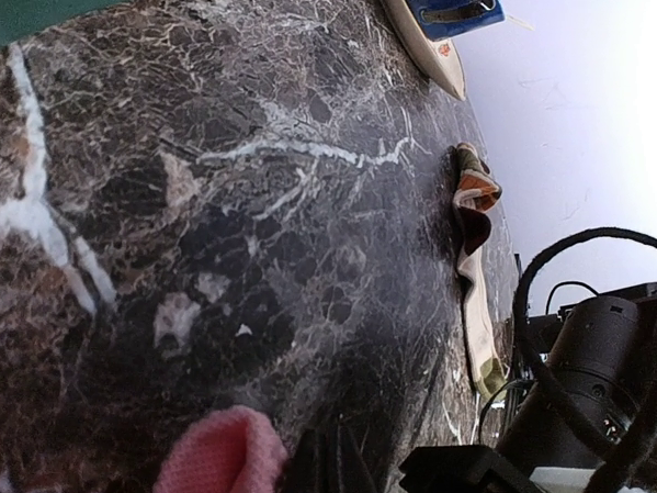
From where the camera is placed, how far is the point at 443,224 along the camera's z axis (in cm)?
27.7

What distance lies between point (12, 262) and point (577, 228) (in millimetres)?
807

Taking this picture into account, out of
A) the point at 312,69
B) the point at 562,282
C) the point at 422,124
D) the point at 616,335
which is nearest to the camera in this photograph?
the point at 616,335

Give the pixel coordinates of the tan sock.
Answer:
(476, 276)

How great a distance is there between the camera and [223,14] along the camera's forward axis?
11.5 centimetres

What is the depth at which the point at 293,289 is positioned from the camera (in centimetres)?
12.3

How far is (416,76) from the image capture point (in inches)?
12.15

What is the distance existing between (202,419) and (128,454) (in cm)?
2.2

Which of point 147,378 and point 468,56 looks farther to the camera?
point 468,56

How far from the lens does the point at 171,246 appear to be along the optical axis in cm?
8.7

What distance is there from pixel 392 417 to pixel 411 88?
0.246 m

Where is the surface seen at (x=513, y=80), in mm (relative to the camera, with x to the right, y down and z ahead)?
(334, -295, 576)

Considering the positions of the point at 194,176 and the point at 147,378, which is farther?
the point at 194,176

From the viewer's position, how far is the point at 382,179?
0.198 metres

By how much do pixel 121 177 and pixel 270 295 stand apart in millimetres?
56

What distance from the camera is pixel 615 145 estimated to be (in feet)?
1.765

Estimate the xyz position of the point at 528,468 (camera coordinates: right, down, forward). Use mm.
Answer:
(70, 77, 103)

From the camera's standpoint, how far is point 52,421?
54 mm
